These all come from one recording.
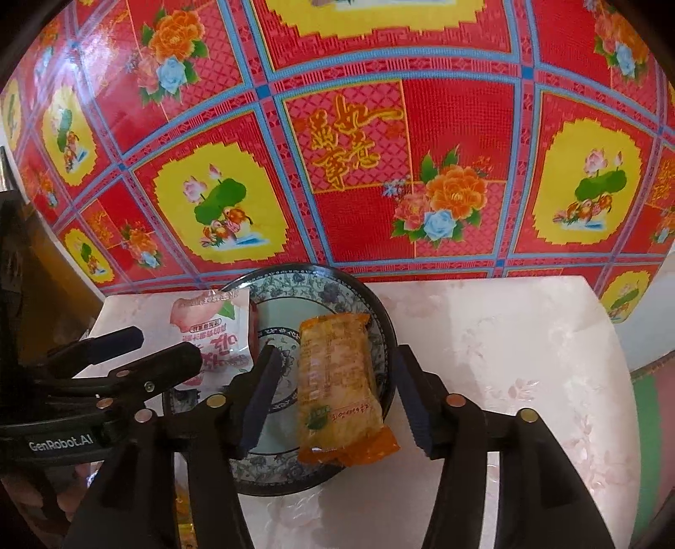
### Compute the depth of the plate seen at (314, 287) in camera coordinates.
20.5 centimetres

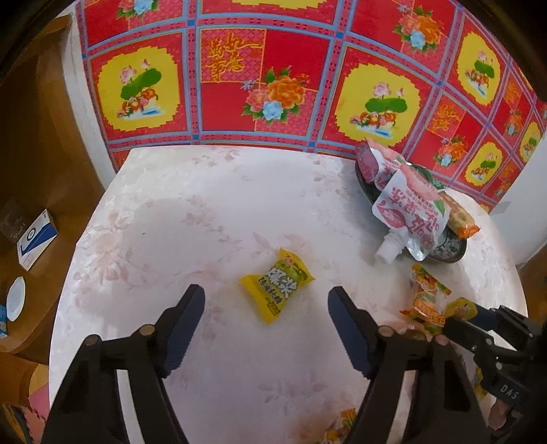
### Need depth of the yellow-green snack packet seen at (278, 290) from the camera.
12.2 centimetres

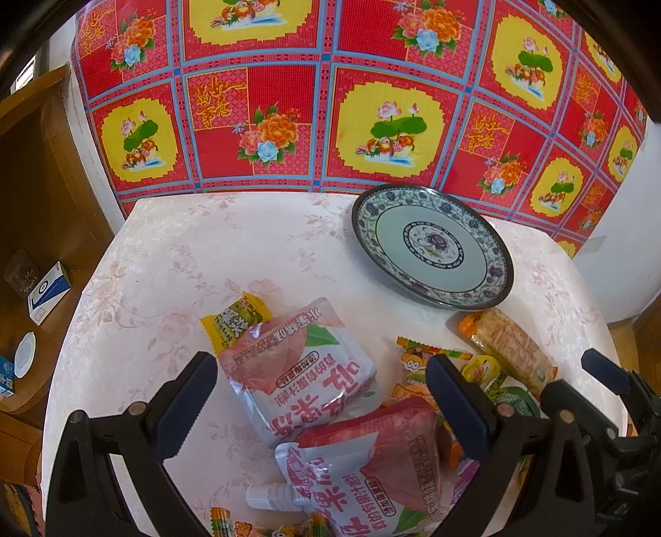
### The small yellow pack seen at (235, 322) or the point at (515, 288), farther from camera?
The point at (515, 288)

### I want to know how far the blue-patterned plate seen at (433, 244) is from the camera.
23.2 centimetres

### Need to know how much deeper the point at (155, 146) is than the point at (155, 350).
6.9 centimetres

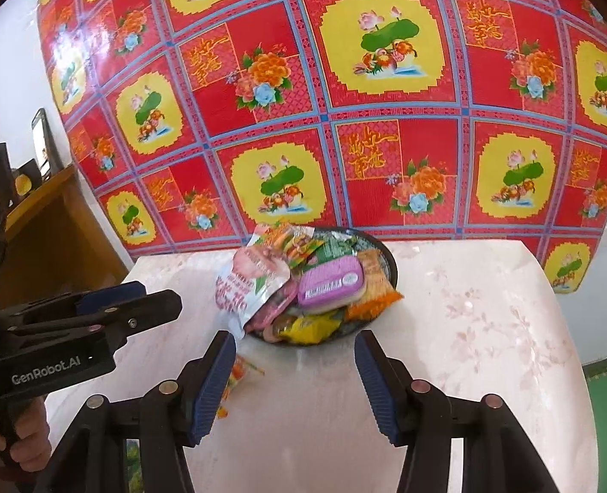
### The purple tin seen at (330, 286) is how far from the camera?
20.7 centimetres

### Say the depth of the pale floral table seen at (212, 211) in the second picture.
17.0 centimetres

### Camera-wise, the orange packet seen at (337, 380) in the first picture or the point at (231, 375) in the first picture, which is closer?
The orange packet seen at (337, 380) in the first picture

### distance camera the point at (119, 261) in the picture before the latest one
19.4 centimetres

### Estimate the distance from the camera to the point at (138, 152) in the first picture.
13.8 centimetres

